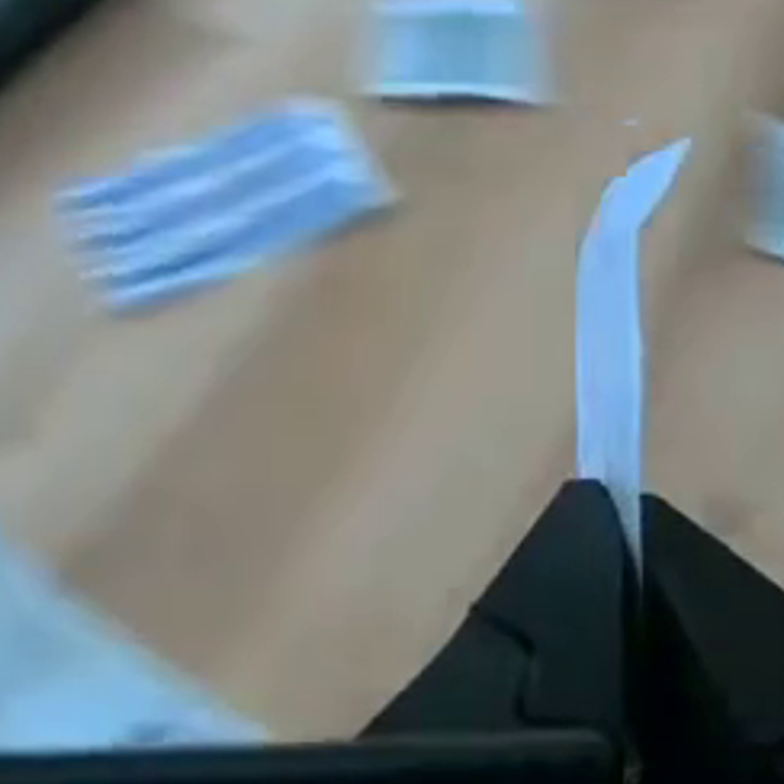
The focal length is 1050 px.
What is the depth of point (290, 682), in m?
0.25
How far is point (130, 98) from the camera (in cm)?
35.2
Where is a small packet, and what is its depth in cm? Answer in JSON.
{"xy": [454, 43], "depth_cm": 36.7}
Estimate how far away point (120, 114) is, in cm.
34.9
